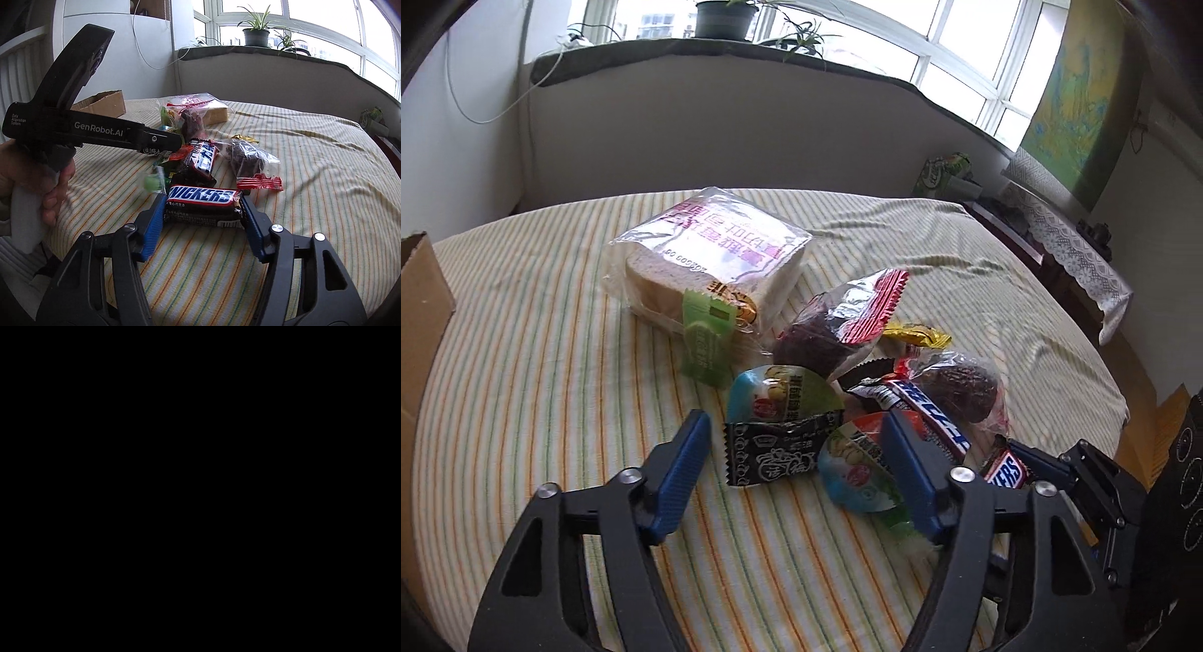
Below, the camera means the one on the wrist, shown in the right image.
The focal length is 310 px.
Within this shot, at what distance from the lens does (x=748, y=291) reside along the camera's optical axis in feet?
0.457

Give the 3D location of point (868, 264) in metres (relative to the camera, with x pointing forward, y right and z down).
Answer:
(0.242, 0.059, -0.057)

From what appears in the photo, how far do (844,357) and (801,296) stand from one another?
86 millimetres

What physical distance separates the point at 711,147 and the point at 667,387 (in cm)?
62.9

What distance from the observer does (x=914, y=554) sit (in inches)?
4.04

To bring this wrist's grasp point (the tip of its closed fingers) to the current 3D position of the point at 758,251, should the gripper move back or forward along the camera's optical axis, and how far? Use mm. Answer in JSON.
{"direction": "forward", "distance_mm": 30}

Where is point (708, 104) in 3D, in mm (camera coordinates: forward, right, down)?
(494, -183, -475)

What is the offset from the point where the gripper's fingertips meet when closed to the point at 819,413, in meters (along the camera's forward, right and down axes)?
(-0.005, 0.010, -0.002)

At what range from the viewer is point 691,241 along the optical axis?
14.3cm

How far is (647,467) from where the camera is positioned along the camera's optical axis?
0.076m

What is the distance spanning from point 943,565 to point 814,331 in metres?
0.094

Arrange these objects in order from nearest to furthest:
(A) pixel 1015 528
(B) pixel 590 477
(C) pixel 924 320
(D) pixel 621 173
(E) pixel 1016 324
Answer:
(A) pixel 1015 528 → (B) pixel 590 477 → (C) pixel 924 320 → (E) pixel 1016 324 → (D) pixel 621 173

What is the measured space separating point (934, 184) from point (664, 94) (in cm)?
78.0

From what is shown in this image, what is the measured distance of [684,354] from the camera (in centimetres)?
13.9

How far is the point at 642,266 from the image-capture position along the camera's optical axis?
132mm

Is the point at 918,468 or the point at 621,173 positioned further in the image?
the point at 621,173

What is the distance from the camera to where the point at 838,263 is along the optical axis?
0.769 ft

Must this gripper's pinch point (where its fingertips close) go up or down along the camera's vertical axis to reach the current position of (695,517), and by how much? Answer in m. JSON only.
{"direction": "down", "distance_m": 0.035}

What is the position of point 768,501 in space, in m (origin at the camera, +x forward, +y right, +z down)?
(0.110, -0.011, 0.067)

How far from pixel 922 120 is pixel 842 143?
0.276 metres

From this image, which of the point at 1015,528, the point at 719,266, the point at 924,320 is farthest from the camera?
the point at 924,320

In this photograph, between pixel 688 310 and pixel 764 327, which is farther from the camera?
pixel 764 327

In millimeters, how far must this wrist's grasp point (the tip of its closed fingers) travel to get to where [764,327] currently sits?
42

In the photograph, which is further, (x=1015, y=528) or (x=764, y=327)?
(x=764, y=327)

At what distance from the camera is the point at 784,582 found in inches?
3.45

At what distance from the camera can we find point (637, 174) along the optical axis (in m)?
0.547

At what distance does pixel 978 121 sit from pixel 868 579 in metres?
2.431
